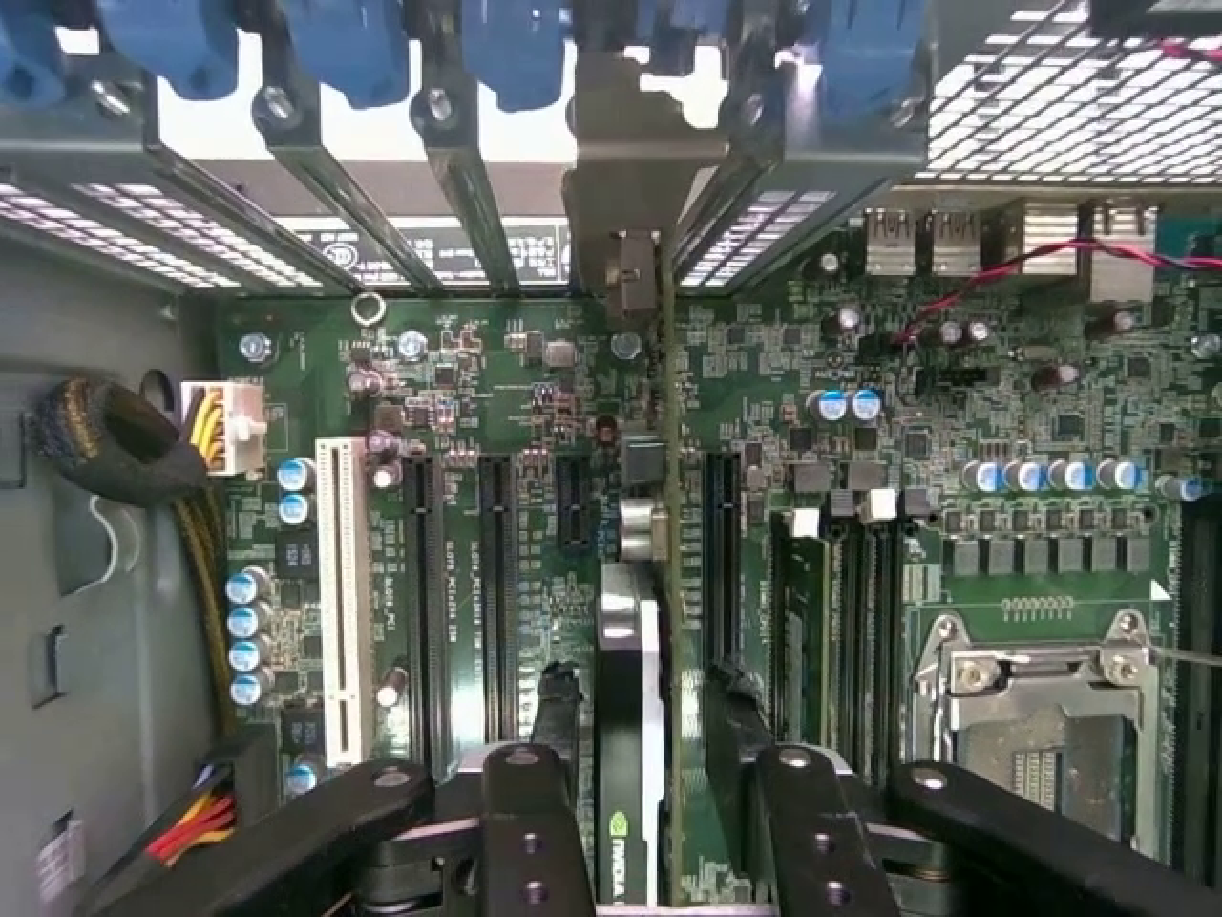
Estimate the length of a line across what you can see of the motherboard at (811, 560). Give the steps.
Physical span ≈ 27.2 cm
Edges: (229, 583), (1179, 547)
Apparent span = √((1179 - 229)² + (583 - 547)²) = 951 px
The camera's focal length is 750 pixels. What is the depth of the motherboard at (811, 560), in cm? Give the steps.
Distance = focal length · physical span / apparent span = 750 · 27.2 / 951 = 21.5 cm
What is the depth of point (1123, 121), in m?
0.139
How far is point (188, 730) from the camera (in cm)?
19.5
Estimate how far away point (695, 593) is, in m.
0.212
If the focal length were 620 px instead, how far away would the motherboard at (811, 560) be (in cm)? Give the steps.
Distance = focal length · physical span / apparent span = 620 · 27.2 / 951 = 17.7 cm
